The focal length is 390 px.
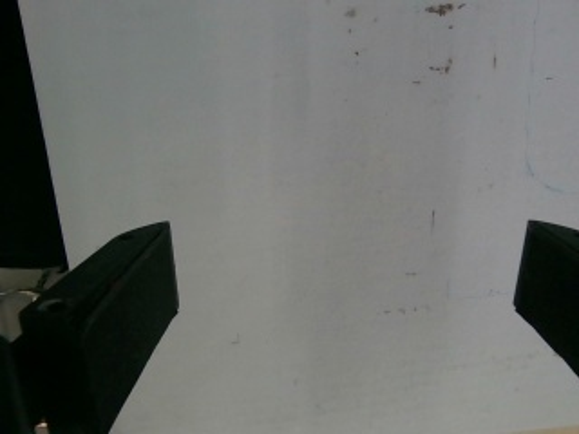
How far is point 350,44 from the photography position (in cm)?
23.1

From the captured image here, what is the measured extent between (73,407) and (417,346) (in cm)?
26.2

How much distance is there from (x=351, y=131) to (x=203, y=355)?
7.14 inches

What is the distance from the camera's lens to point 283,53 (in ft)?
0.757

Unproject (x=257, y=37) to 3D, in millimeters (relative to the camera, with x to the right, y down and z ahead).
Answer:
(-18, -104, 228)

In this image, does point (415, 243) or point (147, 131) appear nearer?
point (147, 131)

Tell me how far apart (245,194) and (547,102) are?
0.205 meters

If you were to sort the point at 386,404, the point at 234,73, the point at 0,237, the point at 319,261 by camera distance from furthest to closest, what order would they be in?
the point at 0,237
the point at 386,404
the point at 319,261
the point at 234,73

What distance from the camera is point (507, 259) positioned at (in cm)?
27.2

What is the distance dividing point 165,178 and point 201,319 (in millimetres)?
97

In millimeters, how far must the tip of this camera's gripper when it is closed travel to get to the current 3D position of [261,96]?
150

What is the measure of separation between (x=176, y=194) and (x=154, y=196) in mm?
13

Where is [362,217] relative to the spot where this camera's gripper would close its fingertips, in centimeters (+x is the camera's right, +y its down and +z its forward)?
(3.4, -0.6, 14.6)

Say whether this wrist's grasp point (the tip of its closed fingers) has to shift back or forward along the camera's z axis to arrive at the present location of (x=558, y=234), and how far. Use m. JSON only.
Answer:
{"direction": "back", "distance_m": 0.028}

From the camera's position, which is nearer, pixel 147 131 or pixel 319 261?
pixel 147 131

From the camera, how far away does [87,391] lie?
0.208 ft

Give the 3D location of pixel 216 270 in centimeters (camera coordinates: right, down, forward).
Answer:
(-4.7, 3.5, 26.1)

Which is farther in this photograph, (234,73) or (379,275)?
(379,275)

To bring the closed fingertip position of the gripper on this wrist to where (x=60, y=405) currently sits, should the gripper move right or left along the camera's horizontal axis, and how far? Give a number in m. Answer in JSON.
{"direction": "left", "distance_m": 0.051}

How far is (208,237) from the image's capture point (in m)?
0.255

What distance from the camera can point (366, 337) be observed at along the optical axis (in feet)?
0.916

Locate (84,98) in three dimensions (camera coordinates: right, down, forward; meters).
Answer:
(-0.118, -0.068, 0.232)

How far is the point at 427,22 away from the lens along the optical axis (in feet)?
0.755

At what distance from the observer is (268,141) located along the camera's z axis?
24.3 cm

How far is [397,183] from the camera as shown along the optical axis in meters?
0.253

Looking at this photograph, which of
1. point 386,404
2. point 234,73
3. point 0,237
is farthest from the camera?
point 0,237
